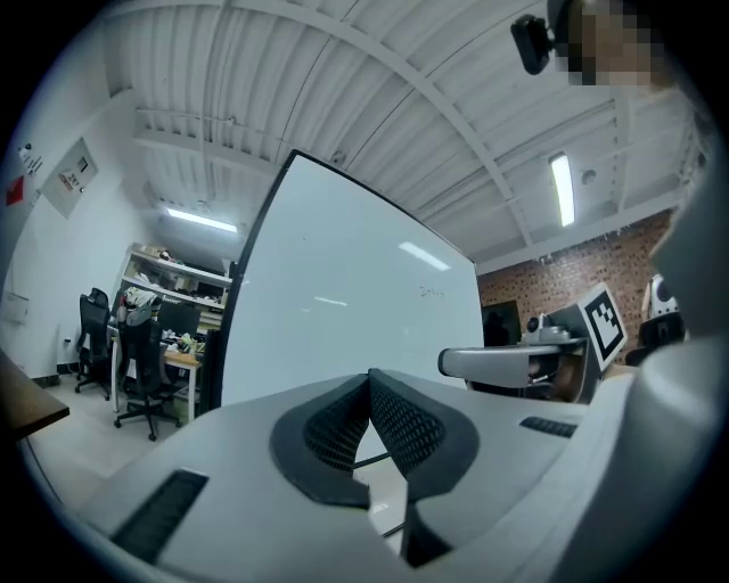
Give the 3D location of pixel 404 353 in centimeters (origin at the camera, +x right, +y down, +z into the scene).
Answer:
(12.2, 20.5, 51.7)

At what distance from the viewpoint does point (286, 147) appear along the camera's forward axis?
4.461ft

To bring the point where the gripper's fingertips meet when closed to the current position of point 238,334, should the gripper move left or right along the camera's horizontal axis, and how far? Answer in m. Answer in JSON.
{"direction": "left", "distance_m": 0.255}

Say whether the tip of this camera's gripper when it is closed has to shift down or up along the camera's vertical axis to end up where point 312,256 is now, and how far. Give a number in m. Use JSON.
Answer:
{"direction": "up", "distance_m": 0.134}

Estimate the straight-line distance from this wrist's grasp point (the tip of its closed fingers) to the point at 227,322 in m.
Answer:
0.318

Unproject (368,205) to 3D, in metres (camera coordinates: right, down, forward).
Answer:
(0.008, -0.301, 0.583)

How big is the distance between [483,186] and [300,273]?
2.264 meters

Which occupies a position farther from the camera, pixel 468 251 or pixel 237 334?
pixel 468 251

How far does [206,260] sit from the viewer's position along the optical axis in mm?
3076

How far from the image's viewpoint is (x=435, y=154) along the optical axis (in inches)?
53.77

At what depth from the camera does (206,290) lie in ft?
8.237

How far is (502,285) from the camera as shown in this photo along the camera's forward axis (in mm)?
2512

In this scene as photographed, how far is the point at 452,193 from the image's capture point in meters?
1.777

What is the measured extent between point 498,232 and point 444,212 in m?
1.065

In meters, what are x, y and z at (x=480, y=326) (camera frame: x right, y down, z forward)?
(0.688, 0.227, 0.917)

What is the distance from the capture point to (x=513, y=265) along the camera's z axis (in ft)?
7.955

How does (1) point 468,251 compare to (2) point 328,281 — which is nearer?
(2) point 328,281

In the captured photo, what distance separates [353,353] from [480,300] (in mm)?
977

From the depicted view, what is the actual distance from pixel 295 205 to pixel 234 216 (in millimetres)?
2975

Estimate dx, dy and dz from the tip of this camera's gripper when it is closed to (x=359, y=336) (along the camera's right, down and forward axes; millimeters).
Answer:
(-26, 72, 330)

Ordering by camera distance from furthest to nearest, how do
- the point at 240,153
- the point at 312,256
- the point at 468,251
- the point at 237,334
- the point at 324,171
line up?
the point at 468,251
the point at 240,153
the point at 324,171
the point at 312,256
the point at 237,334

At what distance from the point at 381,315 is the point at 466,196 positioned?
6.993 feet

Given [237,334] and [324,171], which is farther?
[324,171]

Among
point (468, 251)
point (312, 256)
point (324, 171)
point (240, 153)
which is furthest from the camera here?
point (468, 251)

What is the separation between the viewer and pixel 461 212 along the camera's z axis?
2.038 meters

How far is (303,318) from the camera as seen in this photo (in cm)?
36.8

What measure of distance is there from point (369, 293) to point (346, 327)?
0.122 metres
